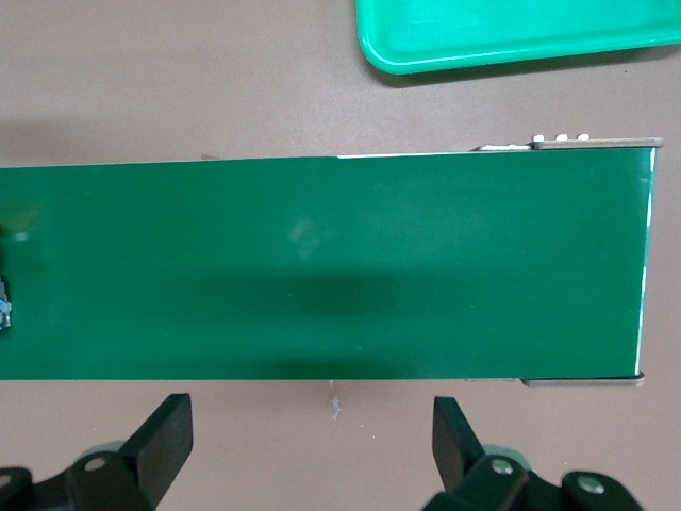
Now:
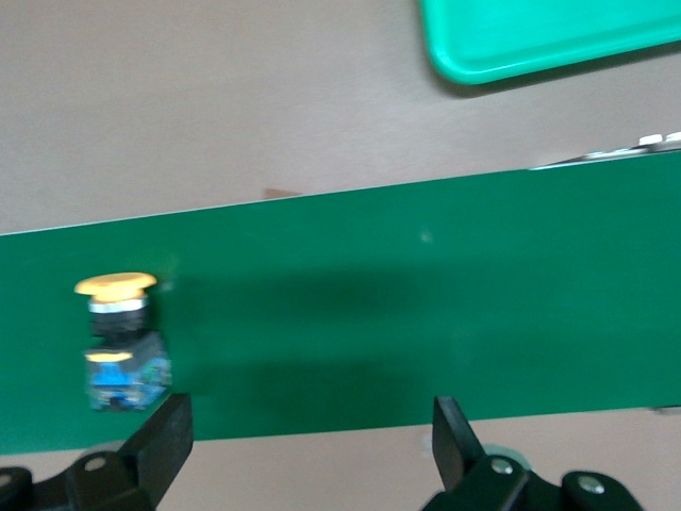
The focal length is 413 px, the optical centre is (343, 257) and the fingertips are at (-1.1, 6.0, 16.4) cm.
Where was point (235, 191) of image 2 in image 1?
[174, 154]
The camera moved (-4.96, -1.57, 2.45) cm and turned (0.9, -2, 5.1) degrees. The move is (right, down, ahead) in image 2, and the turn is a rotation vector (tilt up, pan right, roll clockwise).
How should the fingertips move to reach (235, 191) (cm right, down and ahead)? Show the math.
In image 1: (174, 154)
Lens distortion: small
Without the rotation = (174, 154) rotated by (-0.9, 2, -5.1) degrees = (183, 177)
Disparity in x = 183 - 235 = -52 px
Pixels from centre = 183 - 343 = -160 px
Depth = (focal length * move right - pixels from centre * move ahead) / disparity = (413 * (-4.96) - (-160) * 2.45) / (-52) = (-2048.48 - (-392)) / (-52) = -1656.48 / (-52) = 31.9 cm
Right of the camera = (x - centre x) * depth / focal length = (235 - 343) * 31.9 / 413 = -8.3 cm
Down from the camera = (y - centre y) * depth / focal length = (191 - 257) * 31.9 / 413 = -5.1 cm
Offset = (right, down, depth) - fingertips = (-8.3, -5.1, 31.9) - (-1.1, 6.0, 16.4) = (-7.2, -11.1, 15.5) cm
Between the fingers? no
